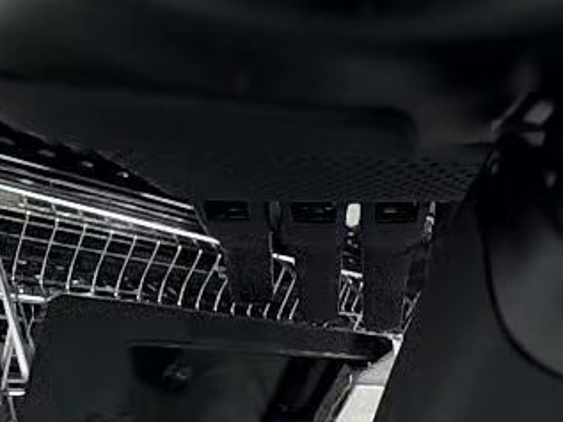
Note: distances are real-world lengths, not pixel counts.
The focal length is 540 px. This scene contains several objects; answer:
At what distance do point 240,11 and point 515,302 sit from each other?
3.7 centimetres

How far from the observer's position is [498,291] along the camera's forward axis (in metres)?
0.055

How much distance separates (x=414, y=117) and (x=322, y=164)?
0.020m

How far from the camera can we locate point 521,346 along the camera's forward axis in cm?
5.3

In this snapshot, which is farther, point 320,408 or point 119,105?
point 320,408

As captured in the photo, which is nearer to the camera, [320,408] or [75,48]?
[75,48]

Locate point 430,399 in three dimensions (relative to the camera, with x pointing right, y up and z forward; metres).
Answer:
(0.018, -0.023, 0.062)

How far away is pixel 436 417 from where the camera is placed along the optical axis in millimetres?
61

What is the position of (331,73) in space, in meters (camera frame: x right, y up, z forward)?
(0.005, 0.012, 0.053)

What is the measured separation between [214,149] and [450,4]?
3.0cm

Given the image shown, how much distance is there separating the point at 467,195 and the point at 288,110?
24mm

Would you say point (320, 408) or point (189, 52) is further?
point (320, 408)

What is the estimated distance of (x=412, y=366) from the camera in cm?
6.8

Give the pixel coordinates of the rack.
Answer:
(87, 245)

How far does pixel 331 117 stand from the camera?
0.188ft

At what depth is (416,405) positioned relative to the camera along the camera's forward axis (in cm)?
6.5

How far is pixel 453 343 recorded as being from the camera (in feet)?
0.195

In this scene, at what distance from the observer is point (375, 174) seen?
0.241ft
